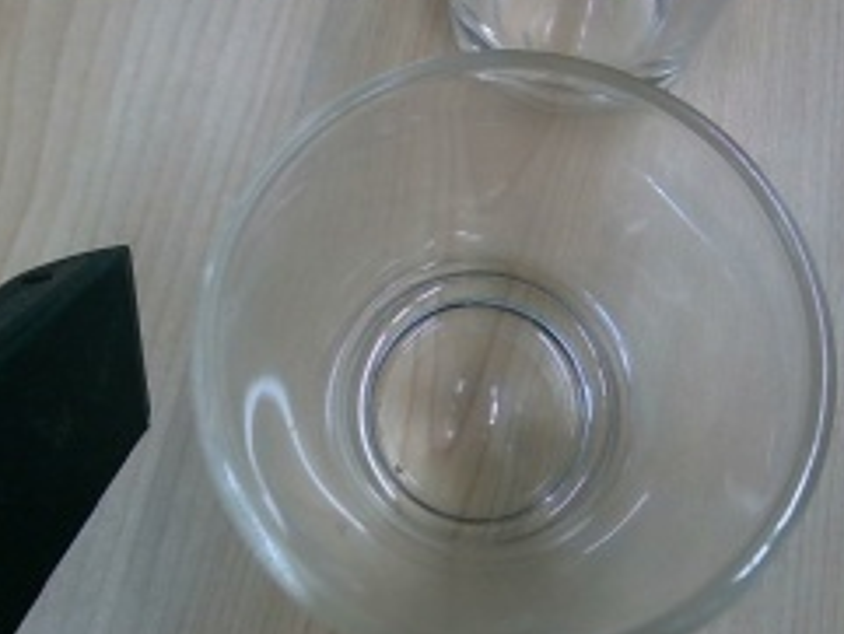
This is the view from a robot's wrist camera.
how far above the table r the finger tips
60 millimeters.
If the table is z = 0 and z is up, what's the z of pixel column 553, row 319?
0 millimeters.
